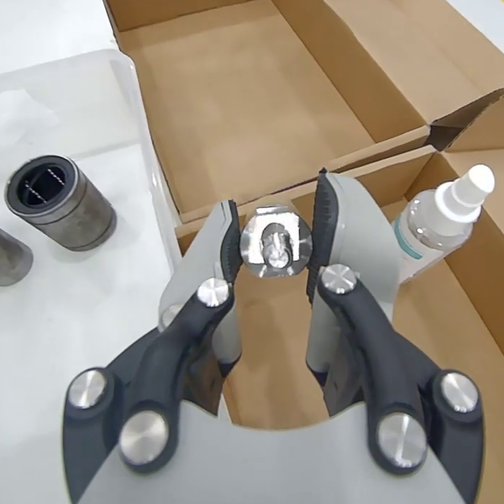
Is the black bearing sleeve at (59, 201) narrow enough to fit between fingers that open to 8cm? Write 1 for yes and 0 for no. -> 1
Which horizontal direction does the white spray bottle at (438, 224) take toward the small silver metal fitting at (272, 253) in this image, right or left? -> left
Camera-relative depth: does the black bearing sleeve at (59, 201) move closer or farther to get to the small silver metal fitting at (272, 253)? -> closer
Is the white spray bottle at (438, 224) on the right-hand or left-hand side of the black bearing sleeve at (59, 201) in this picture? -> right
